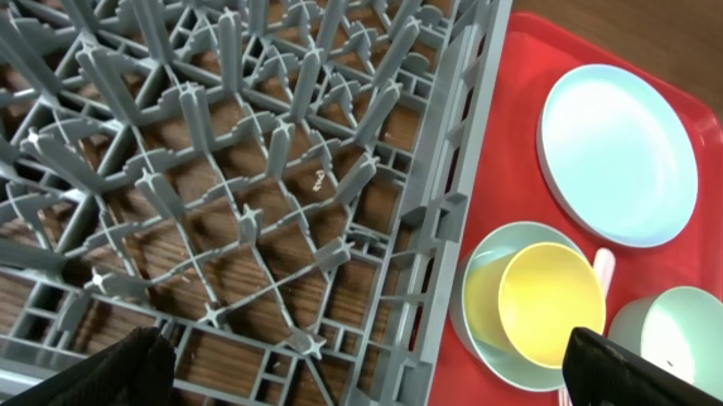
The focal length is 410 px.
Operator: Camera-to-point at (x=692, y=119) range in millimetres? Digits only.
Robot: 443
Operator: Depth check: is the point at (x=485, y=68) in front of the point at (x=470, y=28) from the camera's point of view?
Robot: yes
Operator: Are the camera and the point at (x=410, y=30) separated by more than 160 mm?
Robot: yes
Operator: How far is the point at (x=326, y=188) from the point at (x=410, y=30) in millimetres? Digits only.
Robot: 128
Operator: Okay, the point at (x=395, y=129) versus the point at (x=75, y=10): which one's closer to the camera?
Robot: point at (x=75, y=10)
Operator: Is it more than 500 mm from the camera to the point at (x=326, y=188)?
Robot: no
